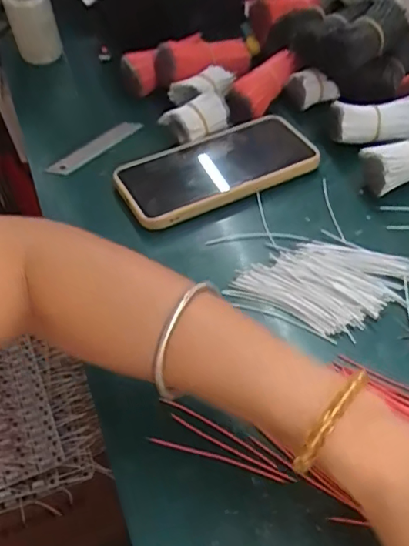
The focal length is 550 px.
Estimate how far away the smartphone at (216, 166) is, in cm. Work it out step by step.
Opposite edges: (125, 204), (305, 137)
Real span parallel to the image plane ~ 16.3 cm
Span in the image = sqrt((305 - 125)**2 + (204 - 137)**2) = 192 px
Depth = focal length * real span / span in the image = 550 * 16.3 / 192 = 46.7 cm
